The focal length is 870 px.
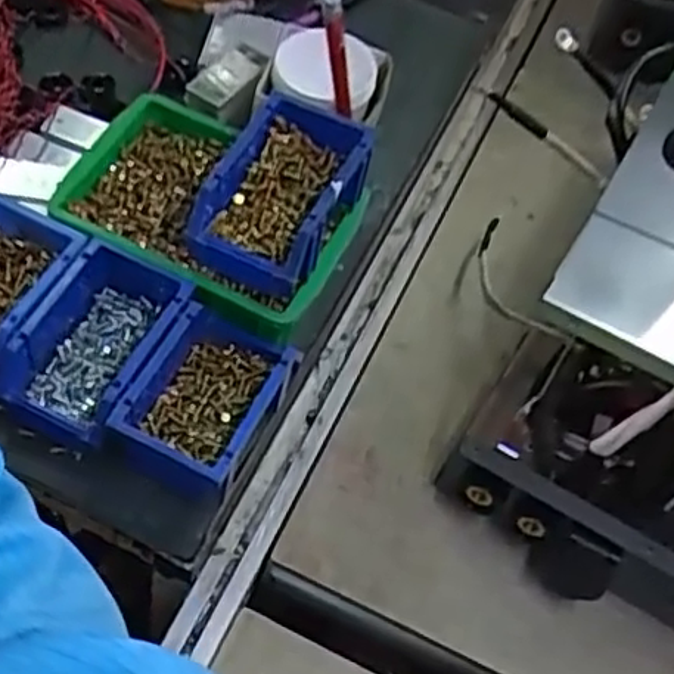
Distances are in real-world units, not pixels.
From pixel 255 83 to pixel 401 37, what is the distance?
1.138 feet

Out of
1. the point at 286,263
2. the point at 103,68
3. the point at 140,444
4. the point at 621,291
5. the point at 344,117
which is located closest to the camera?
the point at 621,291

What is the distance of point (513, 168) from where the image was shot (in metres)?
0.97

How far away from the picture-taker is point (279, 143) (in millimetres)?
791

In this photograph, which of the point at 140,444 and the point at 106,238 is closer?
the point at 140,444

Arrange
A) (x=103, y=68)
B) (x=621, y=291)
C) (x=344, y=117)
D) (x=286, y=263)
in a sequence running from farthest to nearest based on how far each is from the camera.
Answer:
(x=103, y=68) > (x=344, y=117) > (x=286, y=263) > (x=621, y=291)

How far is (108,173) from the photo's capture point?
818 mm

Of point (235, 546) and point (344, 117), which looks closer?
point (235, 546)

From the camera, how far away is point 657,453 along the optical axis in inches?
29.29

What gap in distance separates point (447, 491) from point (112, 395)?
0.981 feet

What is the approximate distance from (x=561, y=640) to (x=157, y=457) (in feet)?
1.16

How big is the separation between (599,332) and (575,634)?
0.987ft

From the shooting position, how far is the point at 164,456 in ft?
2.11

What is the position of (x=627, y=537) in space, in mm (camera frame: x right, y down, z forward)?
(212, 149, 663)

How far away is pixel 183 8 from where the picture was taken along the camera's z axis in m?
1.00

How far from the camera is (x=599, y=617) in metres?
0.72

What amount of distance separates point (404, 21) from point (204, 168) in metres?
0.44

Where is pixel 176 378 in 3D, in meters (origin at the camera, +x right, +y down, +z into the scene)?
(-0.136, 0.035, 0.726)

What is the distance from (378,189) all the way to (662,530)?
43.2 centimetres

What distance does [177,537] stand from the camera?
0.68 m

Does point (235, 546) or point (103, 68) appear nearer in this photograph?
point (235, 546)

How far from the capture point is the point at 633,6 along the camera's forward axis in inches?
41.98

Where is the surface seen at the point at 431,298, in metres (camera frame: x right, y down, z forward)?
(0.094, -0.037, 0.922)
